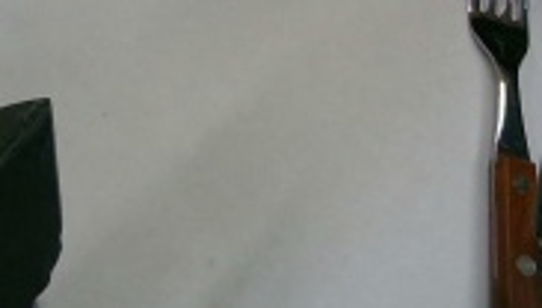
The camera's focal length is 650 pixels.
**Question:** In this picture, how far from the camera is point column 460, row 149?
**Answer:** Roughly 221 millimetres from the viewpoint.

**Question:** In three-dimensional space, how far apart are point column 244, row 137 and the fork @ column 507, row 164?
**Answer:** roughly 85 millimetres

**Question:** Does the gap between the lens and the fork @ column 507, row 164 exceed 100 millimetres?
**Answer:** Yes

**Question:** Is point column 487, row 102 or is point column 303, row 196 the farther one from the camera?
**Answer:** Point column 487, row 102 is the farther one.

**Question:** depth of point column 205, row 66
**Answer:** Around 214 millimetres.

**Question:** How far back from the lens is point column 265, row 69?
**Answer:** Depth: 219 millimetres.

